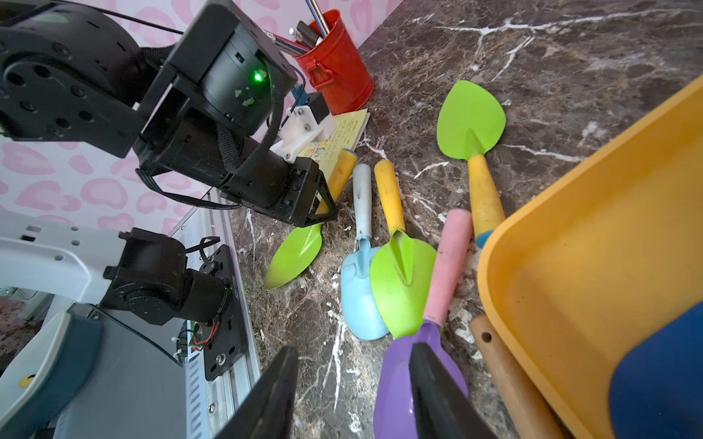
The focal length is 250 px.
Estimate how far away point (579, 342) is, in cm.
16.7
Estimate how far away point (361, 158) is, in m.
0.373
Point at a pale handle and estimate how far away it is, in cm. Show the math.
Position in the image: (362, 169)
Endpoints: (361, 163), (362, 236)
Span in the image = sqrt((362 - 361)**2 + (236 - 163)**2) = 73 px
Actual span ~ 9.5 cm
Distance = focal length * actual span / span in the image = 250 * 9.5 / 73 = 32.5 cm
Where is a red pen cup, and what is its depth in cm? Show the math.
Position in the image: (333, 66)
Endpoints: (307, 77), (358, 53)
Span in the image = sqrt((358 - 307)**2 + (77 - 53)**2) = 56 px
Actual span ~ 8.9 cm
Distance = focal length * actual span / span in the image = 250 * 8.9 / 56 = 39.7 cm
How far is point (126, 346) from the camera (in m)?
0.478
